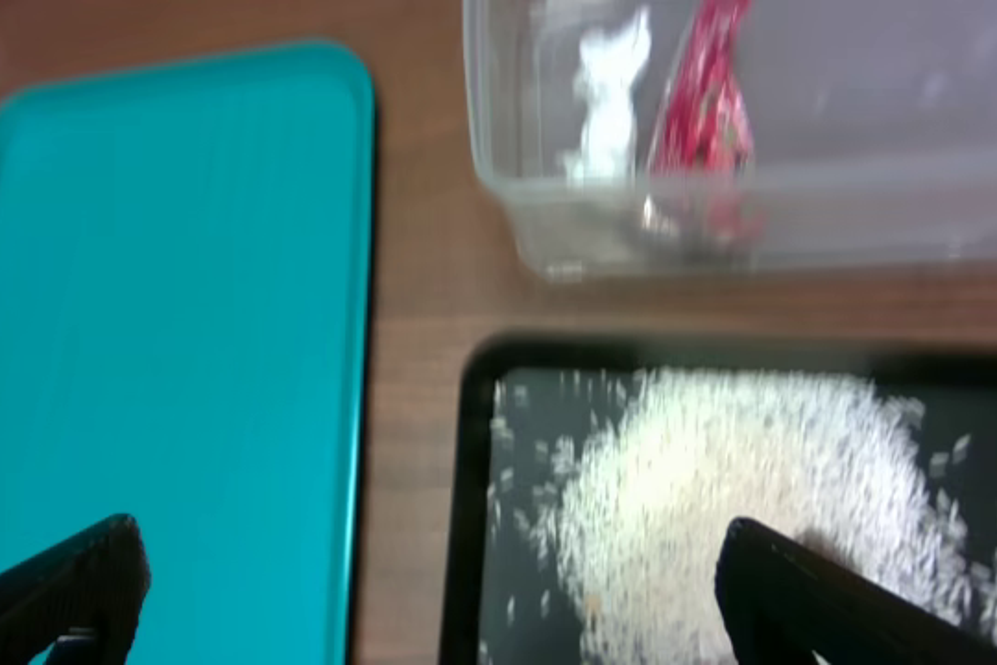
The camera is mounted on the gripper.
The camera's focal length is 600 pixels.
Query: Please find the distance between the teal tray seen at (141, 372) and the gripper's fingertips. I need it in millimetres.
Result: 317 mm
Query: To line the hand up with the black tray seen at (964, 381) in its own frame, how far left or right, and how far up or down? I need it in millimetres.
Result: Right 233 mm, down 57 mm
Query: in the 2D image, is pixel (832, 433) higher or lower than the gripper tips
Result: Higher
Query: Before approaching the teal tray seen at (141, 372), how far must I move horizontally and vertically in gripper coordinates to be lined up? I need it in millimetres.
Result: Left 175 mm, down 101 mm
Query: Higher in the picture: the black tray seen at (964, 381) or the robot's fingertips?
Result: The black tray seen at (964, 381)
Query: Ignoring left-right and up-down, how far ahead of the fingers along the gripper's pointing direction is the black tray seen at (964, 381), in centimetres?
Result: 15.7 cm
